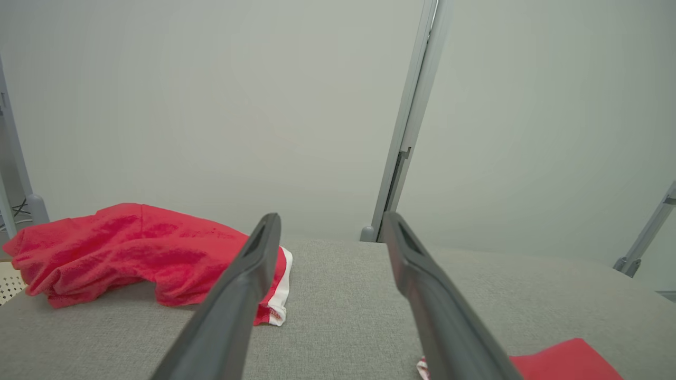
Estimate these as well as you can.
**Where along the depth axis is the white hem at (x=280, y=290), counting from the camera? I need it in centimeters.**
31.5

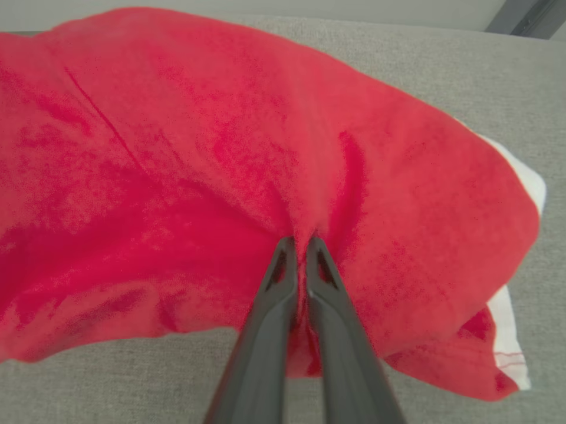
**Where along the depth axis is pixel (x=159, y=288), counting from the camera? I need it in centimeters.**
13.6

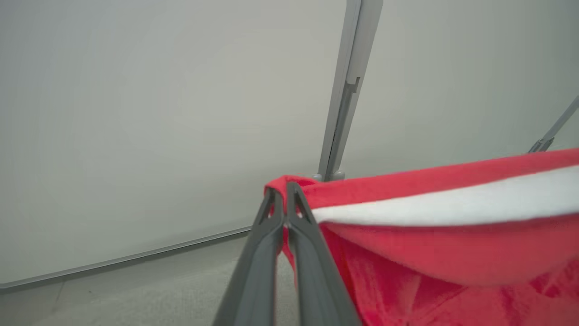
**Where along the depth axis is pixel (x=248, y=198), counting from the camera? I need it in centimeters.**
59.2

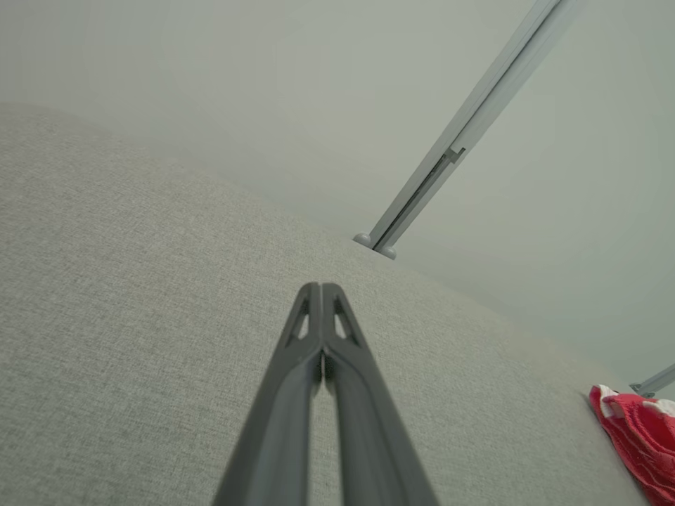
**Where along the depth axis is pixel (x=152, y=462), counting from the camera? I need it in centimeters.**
15.6

